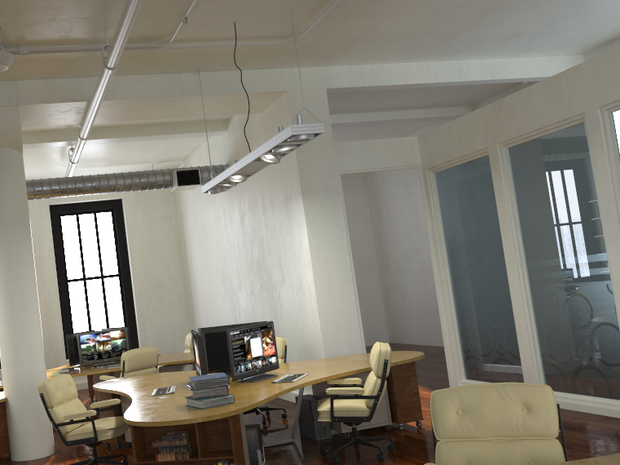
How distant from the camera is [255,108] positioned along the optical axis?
10.1 metres

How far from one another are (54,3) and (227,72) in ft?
10.3

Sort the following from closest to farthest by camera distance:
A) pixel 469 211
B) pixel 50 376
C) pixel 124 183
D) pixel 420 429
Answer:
pixel 420 429, pixel 469 211, pixel 50 376, pixel 124 183

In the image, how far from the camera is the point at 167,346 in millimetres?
15323

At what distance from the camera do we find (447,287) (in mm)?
9904

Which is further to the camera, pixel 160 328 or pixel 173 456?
pixel 160 328

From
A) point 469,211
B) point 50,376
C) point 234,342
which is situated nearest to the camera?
point 234,342

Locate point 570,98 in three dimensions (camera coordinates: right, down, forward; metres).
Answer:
(2.52, -1.32, 7.65)

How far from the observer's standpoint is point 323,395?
26.0 ft

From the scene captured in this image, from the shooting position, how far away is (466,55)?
33.9 ft

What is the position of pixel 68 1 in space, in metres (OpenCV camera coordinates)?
(-2.17, -2.09, 6.29)

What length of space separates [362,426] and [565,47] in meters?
6.29

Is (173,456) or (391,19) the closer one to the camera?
(173,456)

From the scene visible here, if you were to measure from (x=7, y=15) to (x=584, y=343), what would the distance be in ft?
21.5

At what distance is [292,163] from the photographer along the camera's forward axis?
954cm

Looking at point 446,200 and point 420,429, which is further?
point 446,200

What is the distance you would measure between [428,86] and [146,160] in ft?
19.9

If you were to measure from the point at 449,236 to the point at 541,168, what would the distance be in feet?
6.22

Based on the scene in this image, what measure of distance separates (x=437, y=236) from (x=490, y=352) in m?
1.64

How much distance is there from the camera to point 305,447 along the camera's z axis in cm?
739

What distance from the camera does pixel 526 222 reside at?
335 inches

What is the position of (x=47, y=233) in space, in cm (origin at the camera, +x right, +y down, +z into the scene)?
(-550, 2, 1458)

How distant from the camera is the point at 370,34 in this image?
8.75m
